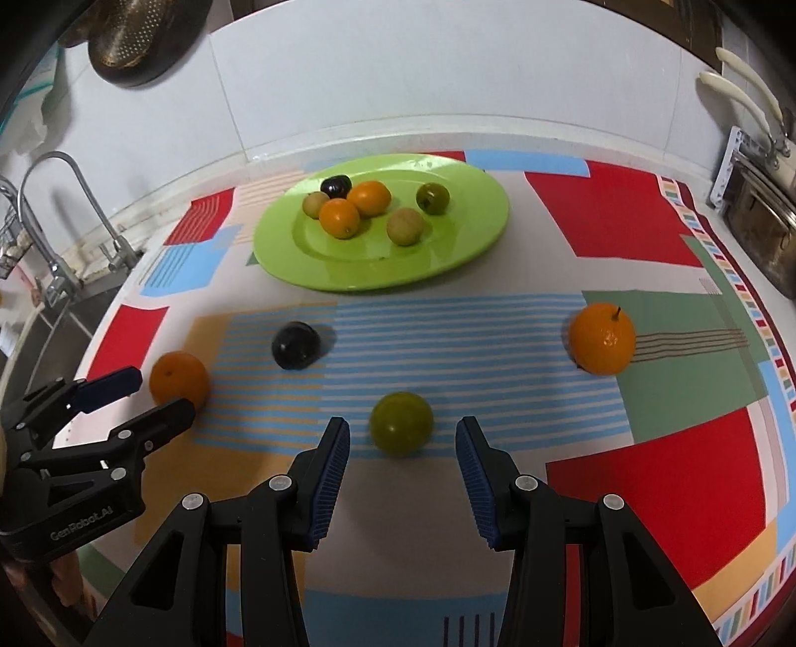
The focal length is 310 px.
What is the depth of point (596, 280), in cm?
19.0
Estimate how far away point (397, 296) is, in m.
0.196
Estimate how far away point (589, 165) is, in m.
0.281
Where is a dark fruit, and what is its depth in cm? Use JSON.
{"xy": [297, 342], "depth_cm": 15.8}
